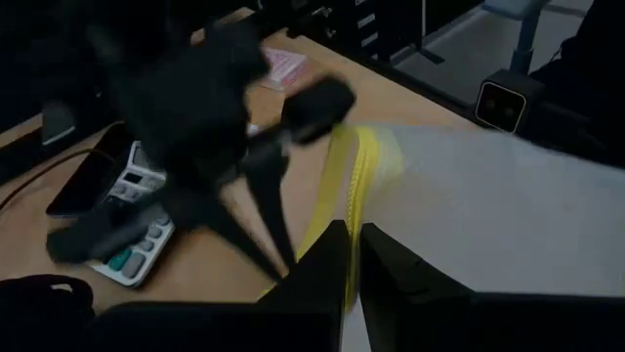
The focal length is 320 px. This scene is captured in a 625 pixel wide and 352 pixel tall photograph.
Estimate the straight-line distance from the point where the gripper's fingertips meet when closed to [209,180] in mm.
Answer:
96

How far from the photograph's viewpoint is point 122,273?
297 mm

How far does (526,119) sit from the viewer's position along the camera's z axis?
0.281 m

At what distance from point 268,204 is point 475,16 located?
238.1cm

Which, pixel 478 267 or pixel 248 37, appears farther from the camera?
pixel 478 267

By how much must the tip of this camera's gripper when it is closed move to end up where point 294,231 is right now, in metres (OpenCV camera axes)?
(-0.030, 0.031, 0.192)

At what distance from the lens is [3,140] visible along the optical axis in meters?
0.543

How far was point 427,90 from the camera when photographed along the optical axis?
1.256ft

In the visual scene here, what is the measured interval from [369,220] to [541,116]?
17.5 centimetres

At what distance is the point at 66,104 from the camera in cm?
50.3

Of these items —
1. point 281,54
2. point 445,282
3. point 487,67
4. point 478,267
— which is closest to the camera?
point 445,282

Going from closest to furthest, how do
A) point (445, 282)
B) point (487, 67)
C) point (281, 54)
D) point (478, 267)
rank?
point (445, 282) → point (478, 267) → point (281, 54) → point (487, 67)

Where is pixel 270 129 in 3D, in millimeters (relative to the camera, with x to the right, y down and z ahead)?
(-28, -31, 199)

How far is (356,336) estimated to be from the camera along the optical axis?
232 millimetres

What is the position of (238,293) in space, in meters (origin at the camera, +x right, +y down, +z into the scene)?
(-0.066, 0.100, 0.274)

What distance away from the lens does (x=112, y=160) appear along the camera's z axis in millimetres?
422

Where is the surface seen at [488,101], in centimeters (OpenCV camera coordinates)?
(16.5, -7.4, 29.8)

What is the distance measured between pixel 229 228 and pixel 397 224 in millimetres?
156

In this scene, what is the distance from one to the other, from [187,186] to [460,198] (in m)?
0.226

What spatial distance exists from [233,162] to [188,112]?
0.156ft

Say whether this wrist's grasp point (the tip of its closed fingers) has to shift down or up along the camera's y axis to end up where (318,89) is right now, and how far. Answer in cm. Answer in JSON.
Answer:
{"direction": "up", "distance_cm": 7.3}

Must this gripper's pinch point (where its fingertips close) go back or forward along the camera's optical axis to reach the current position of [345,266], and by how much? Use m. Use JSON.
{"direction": "back", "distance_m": 0.038}

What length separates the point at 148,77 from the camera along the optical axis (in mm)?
129

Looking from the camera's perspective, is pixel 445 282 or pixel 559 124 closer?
pixel 445 282

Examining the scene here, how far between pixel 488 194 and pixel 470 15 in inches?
87.71

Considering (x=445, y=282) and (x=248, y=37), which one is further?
(x=248, y=37)

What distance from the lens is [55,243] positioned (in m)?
0.149
